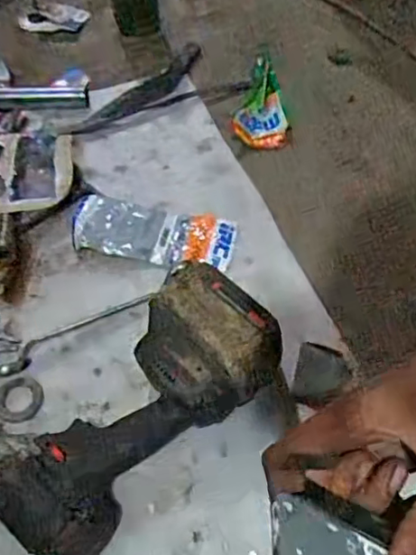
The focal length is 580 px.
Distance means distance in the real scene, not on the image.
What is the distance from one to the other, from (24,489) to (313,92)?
2.634 feet

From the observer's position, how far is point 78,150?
735mm

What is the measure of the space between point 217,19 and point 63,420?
0.77 metres

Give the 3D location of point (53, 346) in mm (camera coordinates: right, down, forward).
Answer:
(-150, 69, 571)

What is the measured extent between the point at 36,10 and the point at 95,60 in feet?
0.34

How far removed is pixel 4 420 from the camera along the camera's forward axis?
52.8 centimetres

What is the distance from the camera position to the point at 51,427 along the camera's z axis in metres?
0.53

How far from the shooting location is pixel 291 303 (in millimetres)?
604

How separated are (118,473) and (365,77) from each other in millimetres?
716

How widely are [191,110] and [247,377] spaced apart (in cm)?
44.0

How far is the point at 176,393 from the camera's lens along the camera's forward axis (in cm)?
46.7

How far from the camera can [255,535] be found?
0.44 meters

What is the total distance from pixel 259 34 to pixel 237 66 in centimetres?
7.3

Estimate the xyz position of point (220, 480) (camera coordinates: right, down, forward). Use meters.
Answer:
(0.011, 0.173, 0.477)

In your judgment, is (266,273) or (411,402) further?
(266,273)

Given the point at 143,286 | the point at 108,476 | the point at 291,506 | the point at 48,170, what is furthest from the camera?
the point at 48,170

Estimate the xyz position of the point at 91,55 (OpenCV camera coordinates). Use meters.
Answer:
(-0.177, -0.336, 0.950)

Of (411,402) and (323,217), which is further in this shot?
(323,217)

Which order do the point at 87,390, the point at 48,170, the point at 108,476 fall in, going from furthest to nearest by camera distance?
the point at 48,170, the point at 87,390, the point at 108,476

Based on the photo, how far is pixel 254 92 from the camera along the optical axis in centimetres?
77.3

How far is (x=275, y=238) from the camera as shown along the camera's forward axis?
2.104 ft

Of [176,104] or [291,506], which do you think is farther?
[176,104]

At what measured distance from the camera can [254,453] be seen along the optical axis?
0.49m
